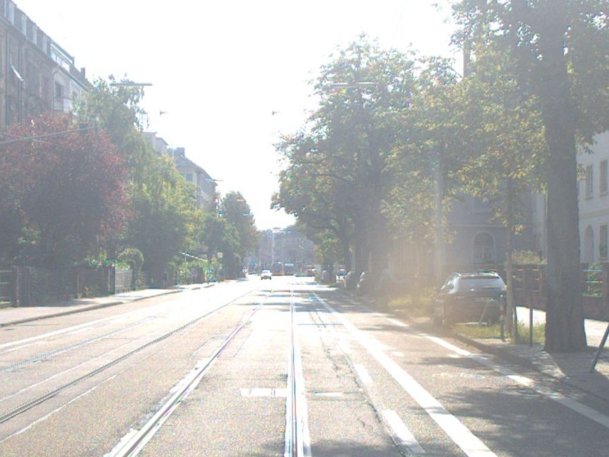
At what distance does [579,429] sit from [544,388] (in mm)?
4390

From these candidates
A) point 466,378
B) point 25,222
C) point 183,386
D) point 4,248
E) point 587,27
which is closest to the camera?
point 183,386

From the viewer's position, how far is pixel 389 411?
42.2 ft

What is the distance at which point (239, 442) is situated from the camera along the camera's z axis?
34.4 feet

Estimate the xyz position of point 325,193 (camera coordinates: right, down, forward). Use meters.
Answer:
(1.29, -2.06, 67.94)

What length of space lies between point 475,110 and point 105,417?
52.9ft

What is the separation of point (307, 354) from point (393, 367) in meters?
3.17

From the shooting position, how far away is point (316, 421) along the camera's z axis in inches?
479

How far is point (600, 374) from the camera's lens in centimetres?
1769

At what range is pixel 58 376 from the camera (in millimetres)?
17573

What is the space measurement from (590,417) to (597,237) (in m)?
42.9

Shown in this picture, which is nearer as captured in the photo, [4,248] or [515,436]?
[515,436]

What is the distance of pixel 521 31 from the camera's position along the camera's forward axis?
1938 centimetres

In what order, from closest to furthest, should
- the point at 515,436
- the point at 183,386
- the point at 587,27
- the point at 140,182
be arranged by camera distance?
the point at 515,436, the point at 183,386, the point at 587,27, the point at 140,182

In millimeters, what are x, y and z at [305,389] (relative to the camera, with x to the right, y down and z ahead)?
(17, 2165, 15605)

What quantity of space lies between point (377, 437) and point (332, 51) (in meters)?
51.0

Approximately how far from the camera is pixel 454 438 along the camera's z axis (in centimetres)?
1099

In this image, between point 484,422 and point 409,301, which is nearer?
point 484,422

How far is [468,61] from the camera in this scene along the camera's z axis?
22.3 meters

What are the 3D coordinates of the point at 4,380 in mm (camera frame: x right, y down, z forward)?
(-4587, 2221, 16892)

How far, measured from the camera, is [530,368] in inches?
713

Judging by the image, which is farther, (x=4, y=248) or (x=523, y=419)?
(x=4, y=248)

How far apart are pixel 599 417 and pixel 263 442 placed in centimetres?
455
